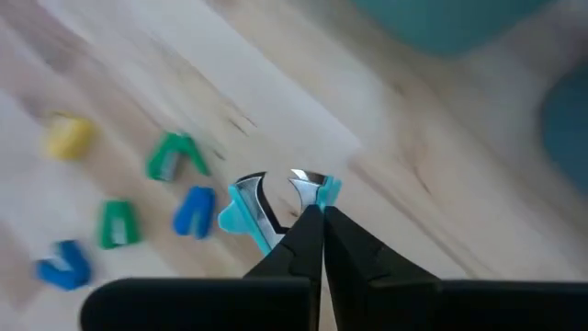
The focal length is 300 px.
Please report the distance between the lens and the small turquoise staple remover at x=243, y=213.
The camera sees the small turquoise staple remover at x=243, y=213 at a depth of 12.7 centimeters.
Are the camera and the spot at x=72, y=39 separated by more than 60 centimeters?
no
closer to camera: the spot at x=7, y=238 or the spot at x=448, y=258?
For the spot at x=7, y=238 versus the spot at x=448, y=258, closer to the camera is the spot at x=448, y=258.
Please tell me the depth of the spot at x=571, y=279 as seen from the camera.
Looking through the camera, the spot at x=571, y=279 is about 19.1 centimeters away.
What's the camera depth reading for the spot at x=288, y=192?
By my estimate, the spot at x=288, y=192 is 22.3 centimeters from the camera.
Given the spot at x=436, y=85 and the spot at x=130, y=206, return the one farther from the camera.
Comparing the spot at x=130, y=206 and the spot at x=436, y=85, the more distant object is the spot at x=130, y=206.
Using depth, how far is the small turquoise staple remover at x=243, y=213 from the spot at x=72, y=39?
Between the small turquoise staple remover at x=243, y=213 and the spot at x=72, y=39, the distance is 25.3 centimeters.
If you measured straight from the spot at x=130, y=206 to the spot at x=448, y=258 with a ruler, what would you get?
The 3D distance between the spot at x=130, y=206 and the spot at x=448, y=258 comes to 24.6 centimeters.
